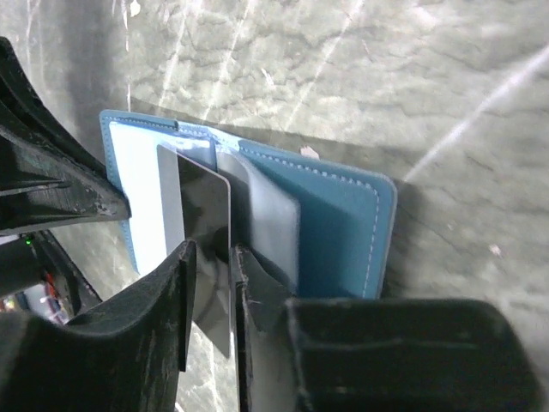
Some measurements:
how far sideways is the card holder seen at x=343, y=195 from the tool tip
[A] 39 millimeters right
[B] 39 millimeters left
A
